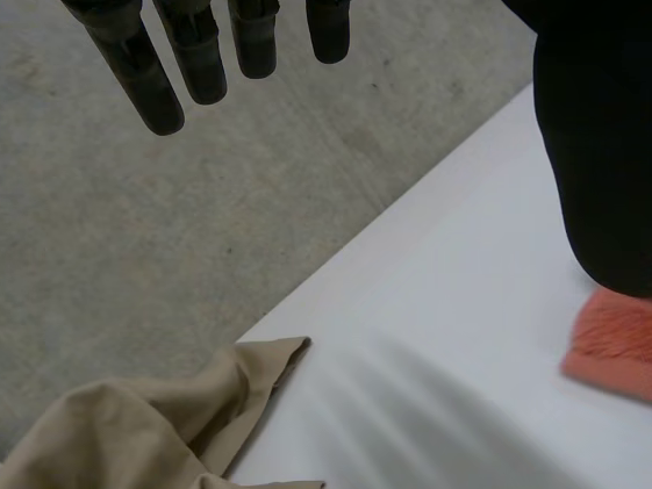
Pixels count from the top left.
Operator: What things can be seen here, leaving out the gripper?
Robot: Two cloths, a white surface, a grey floor
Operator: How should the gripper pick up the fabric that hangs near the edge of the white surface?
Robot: Pinch a raised fold gently and lift it slowly so it doesn't slide off the edge.
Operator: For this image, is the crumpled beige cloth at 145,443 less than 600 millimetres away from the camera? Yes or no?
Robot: Yes.
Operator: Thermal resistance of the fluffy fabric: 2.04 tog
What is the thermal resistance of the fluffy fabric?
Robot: 2.04 tog
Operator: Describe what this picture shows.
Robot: A dark robot hand reaches over a white surface holding two pieces of fabric, with a grey floor beyond its edge.
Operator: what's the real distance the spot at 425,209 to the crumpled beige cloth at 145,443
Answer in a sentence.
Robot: My estimate is 393 millimetres.
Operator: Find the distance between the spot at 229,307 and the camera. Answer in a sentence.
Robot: I'd say 621 millimetres.
